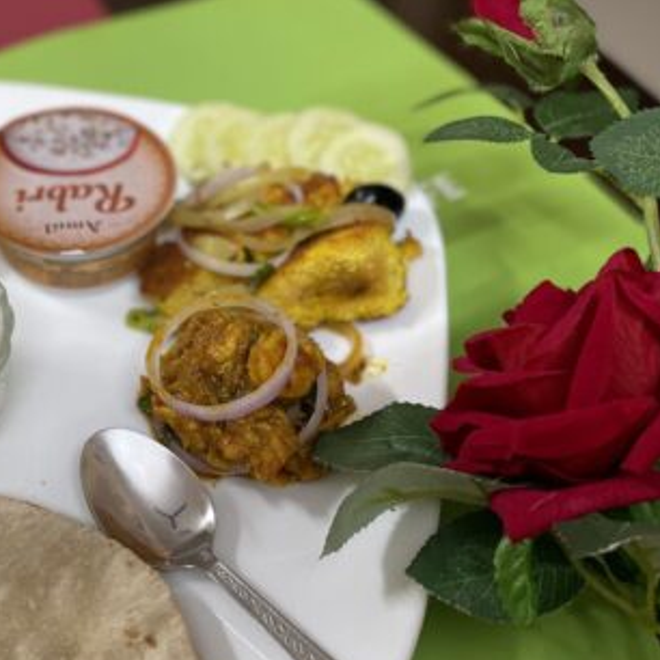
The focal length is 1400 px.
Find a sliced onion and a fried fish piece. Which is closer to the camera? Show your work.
Sliced onion: pixel (242, 402), depth ≈ 46.5 cm
Fried fish piece: pixel (344, 277), depth ≈ 52.3 cm
Comparison: 46.5 < 52.3
Answer: sliced onion
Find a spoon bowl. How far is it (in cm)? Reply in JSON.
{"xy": [147, 499], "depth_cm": 45.9}
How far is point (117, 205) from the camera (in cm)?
54.7
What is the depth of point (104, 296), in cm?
54.2
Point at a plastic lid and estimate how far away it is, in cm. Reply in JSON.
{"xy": [72, 182], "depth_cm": 55.7}
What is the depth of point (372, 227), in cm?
52.9
